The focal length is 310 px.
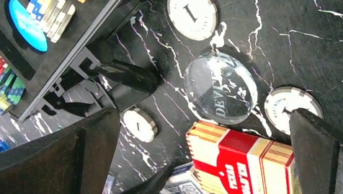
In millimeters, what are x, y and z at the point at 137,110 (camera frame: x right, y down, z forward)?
(-32, 13, 318)

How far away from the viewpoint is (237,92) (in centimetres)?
21.9

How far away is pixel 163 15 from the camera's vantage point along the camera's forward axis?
0.229 m

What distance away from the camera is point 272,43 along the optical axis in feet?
0.604

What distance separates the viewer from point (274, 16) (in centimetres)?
17.3

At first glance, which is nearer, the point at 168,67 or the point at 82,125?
the point at 82,125

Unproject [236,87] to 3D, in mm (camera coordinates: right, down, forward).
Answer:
(46, -7, 217)

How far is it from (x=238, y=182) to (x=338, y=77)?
11.9 centimetres

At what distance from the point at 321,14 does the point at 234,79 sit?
7.6 centimetres

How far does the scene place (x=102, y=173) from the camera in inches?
5.30

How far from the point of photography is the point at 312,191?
0.357 feet

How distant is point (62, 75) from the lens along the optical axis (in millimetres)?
271

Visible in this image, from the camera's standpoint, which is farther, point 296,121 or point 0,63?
point 0,63

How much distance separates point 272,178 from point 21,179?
0.588 ft

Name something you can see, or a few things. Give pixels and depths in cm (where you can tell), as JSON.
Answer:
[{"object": "white buttons", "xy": [191, 11], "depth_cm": 20.7}, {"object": "red deck", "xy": [245, 169], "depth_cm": 23.4}, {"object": "clear dealer button", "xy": [221, 86]}]

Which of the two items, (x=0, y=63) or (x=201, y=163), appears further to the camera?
(x=0, y=63)

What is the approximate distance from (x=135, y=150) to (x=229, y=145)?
16.8 cm

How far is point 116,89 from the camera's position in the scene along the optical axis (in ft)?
0.931
